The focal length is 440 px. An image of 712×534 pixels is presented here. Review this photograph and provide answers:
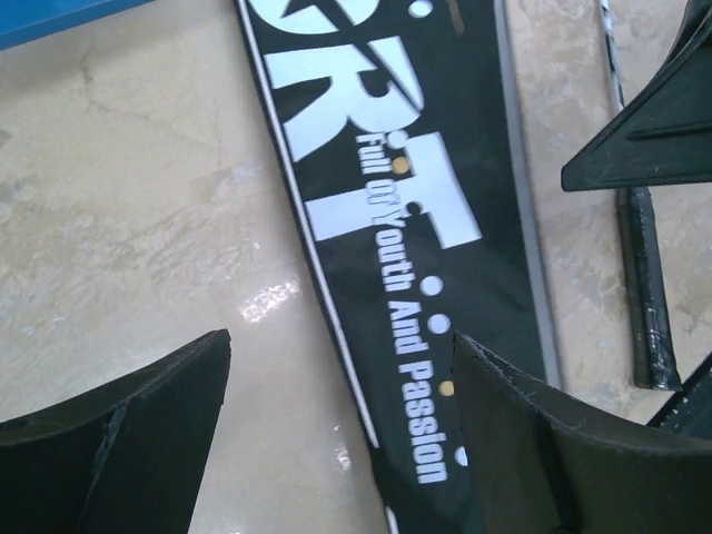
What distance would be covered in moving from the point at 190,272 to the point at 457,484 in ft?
0.740

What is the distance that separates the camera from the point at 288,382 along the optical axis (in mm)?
297

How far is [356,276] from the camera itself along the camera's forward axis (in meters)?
0.294

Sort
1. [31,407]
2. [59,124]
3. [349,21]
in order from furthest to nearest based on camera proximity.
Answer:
[349,21], [59,124], [31,407]

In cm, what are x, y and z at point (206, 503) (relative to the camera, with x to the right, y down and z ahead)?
(-9.9, 14.7, 27.2)

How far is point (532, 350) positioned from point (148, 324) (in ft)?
0.861

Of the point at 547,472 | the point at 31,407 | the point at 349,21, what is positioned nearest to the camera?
the point at 547,472

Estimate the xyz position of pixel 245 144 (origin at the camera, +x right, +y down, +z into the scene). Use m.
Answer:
(-0.089, -0.095, 0.326)

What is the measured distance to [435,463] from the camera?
272mm

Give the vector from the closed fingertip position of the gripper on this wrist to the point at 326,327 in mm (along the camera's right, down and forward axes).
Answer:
(-18, 16, 162)

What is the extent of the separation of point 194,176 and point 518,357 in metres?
0.265

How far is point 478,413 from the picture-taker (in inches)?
4.47

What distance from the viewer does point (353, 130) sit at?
0.315m

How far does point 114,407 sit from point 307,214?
22.9cm

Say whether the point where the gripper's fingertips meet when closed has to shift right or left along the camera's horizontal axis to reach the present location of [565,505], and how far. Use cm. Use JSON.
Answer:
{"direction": "right", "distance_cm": 4.0}

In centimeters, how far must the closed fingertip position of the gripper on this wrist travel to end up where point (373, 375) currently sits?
14.0

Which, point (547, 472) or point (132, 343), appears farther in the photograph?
point (132, 343)

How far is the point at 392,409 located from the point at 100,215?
0.776ft

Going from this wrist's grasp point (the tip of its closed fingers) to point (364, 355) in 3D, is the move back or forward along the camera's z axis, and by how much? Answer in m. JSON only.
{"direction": "forward", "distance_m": 0.135}

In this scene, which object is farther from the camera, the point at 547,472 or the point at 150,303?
the point at 150,303

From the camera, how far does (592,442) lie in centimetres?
6.3

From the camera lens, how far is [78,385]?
27.1 centimetres

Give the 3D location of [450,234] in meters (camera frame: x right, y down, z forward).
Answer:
(0.061, -0.026, 0.306)

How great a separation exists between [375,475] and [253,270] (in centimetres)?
15.9

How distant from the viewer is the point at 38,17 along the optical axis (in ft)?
0.996

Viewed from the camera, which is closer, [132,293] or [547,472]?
[547,472]

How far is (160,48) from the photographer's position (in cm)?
32.9
